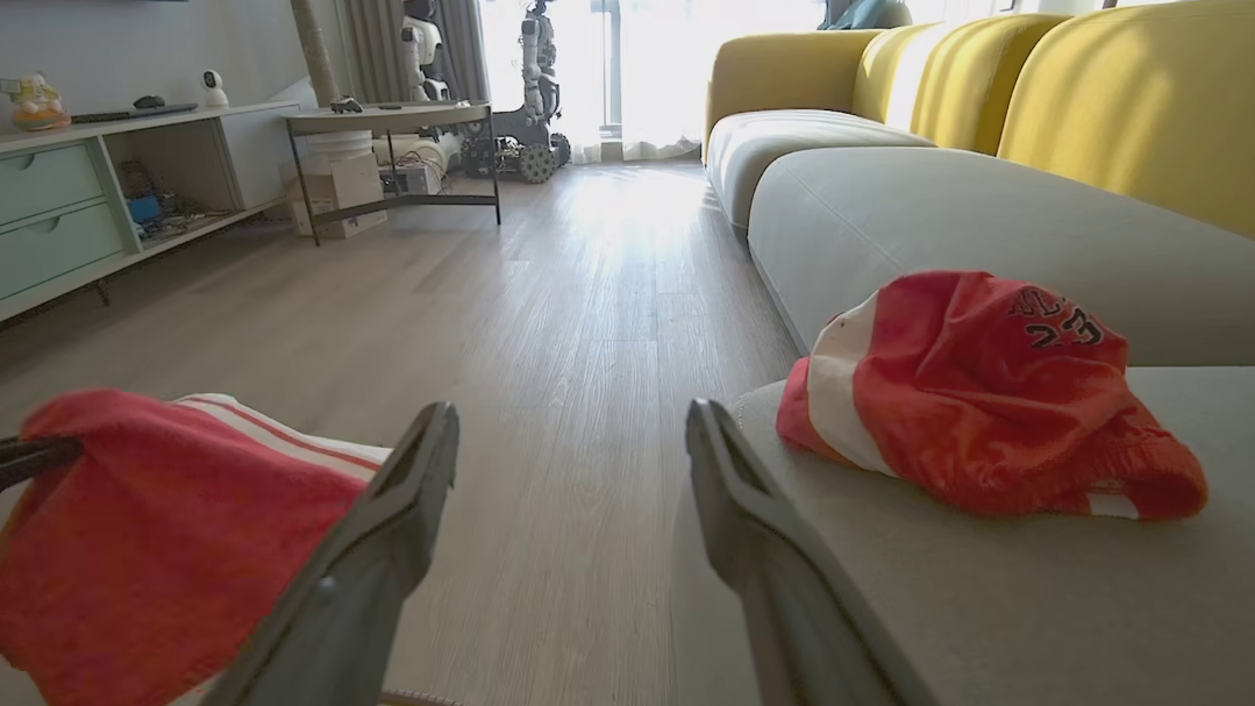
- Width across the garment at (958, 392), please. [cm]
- 11.2 cm
